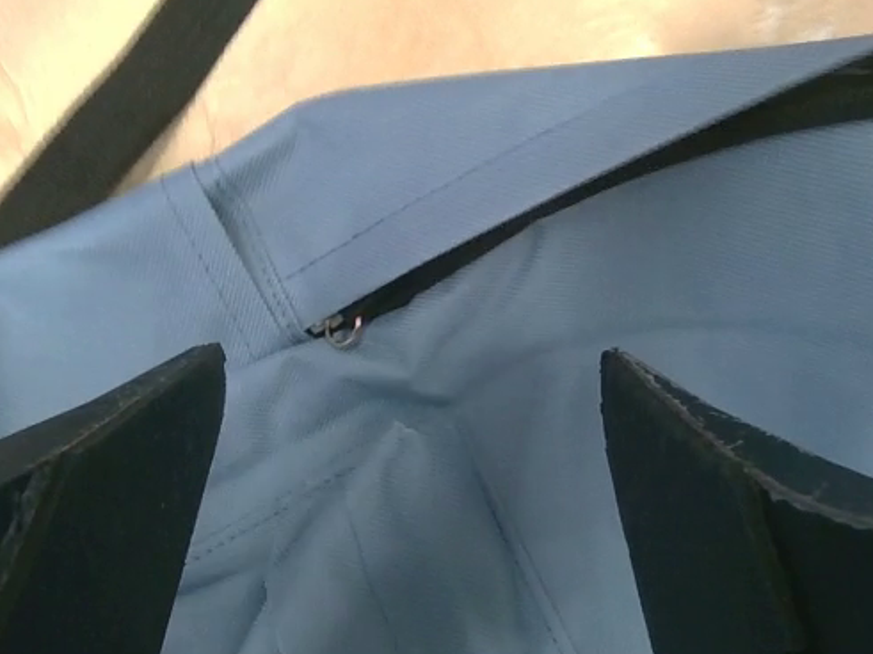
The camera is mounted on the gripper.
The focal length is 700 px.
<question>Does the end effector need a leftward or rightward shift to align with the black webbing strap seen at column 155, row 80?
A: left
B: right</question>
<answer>A</answer>
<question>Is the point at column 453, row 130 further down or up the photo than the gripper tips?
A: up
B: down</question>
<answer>A</answer>
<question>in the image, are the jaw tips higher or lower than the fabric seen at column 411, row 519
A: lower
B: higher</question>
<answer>B</answer>
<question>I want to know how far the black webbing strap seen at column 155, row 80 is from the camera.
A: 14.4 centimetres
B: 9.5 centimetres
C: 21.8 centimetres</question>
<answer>C</answer>
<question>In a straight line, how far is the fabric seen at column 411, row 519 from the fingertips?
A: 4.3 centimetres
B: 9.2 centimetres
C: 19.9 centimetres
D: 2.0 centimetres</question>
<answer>A</answer>
